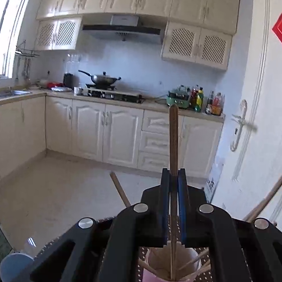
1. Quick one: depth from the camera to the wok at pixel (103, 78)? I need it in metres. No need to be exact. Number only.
1.65
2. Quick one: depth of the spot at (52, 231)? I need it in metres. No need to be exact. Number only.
0.93
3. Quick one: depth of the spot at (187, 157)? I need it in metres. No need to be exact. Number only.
1.62
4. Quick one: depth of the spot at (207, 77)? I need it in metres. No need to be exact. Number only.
1.66
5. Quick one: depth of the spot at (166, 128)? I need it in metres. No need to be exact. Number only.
1.56
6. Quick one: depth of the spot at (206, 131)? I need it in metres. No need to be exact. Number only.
1.51
